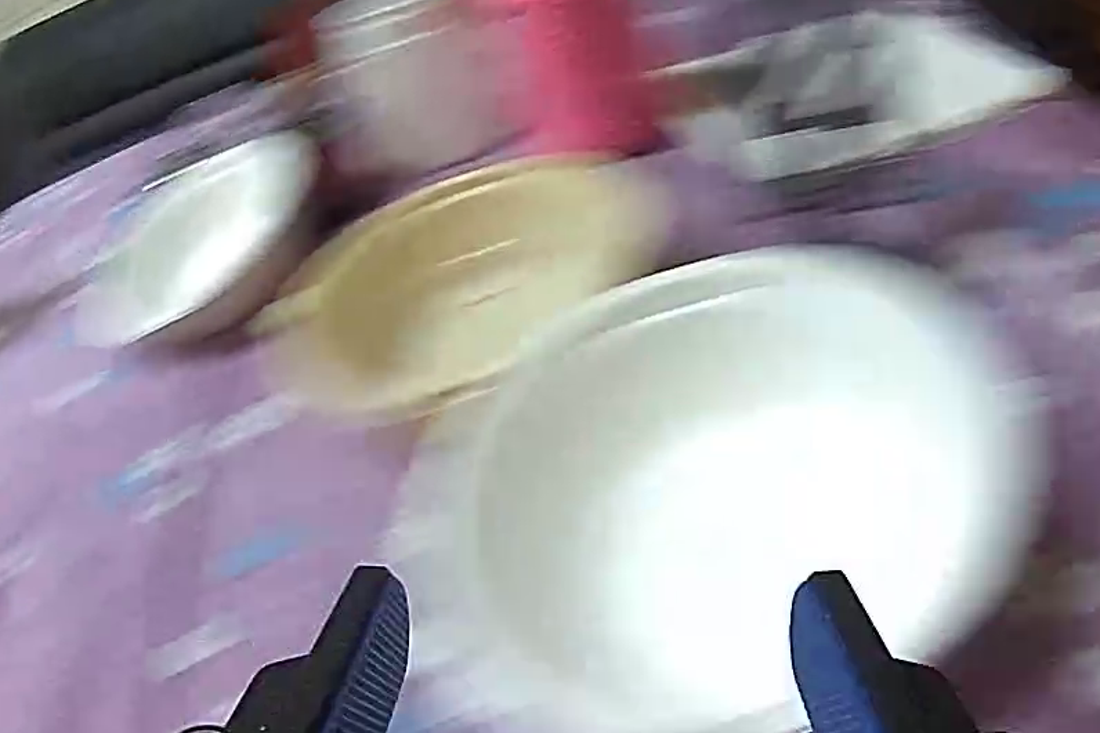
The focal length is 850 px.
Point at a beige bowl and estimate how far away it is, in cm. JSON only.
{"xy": [427, 298], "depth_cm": 37.4}
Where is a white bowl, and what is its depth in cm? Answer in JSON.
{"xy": [727, 429], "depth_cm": 26.1}
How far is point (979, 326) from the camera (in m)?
0.30
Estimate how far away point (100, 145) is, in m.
1.46
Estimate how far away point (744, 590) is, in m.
0.23
